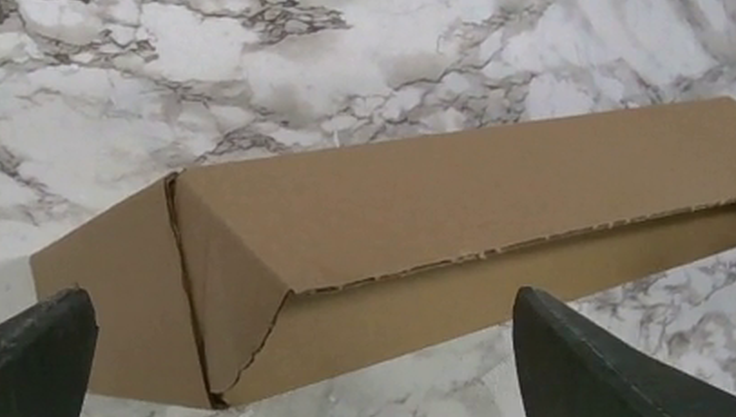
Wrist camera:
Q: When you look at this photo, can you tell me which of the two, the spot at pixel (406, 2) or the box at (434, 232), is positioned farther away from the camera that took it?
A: the spot at pixel (406, 2)
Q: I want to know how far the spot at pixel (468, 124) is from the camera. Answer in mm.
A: 505 millimetres
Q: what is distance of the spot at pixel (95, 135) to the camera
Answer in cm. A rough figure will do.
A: 37 centimetres
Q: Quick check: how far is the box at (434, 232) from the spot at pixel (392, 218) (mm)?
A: 11 millimetres
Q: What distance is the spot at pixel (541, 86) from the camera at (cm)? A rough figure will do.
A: 55 centimetres
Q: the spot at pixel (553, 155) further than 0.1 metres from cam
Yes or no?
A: yes
